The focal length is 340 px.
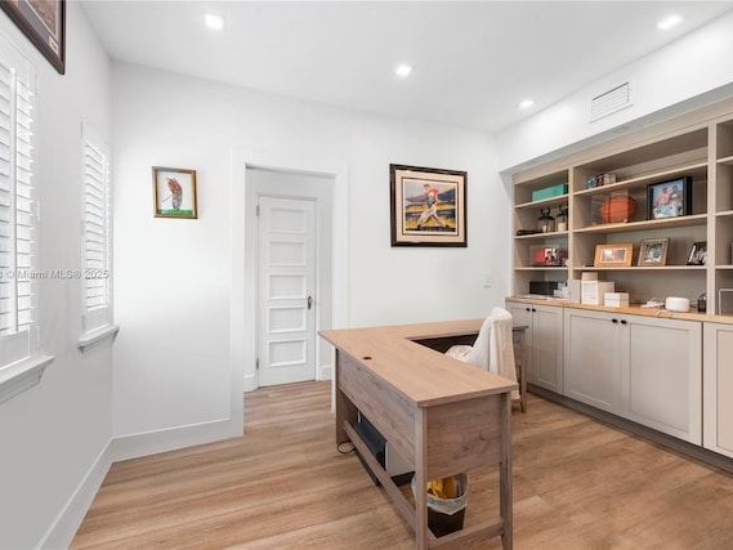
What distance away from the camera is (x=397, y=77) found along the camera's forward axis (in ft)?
8.87

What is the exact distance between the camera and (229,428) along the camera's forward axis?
105 inches

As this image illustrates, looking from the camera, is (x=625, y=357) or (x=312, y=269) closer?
(x=625, y=357)

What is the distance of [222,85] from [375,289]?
2.14 m

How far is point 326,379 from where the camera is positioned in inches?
162

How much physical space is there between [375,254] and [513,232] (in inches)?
67.1

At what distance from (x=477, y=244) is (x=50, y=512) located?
372 cm

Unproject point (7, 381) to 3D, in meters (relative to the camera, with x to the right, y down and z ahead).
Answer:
(-1.18, 0.35, 1.08)

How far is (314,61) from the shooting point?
2440 mm

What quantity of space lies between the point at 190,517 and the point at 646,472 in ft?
9.00

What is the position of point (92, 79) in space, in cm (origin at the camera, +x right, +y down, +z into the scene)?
(-163, -116, 197)

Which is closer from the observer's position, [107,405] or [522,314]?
[107,405]

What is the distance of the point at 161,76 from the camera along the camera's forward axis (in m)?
2.48

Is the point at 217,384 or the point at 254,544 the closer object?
the point at 254,544

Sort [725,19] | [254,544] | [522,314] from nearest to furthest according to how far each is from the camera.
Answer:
[254,544]
[725,19]
[522,314]

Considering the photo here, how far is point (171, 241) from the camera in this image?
250cm

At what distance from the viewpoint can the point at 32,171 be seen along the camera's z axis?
1.32 m

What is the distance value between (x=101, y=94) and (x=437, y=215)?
112 inches

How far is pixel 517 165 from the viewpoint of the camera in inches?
144

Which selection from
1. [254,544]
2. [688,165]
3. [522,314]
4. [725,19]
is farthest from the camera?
[522,314]

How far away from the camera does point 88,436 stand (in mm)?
1893

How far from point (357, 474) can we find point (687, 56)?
3.43 metres

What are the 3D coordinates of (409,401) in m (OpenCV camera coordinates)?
(0.17, 0.51, 1.40)
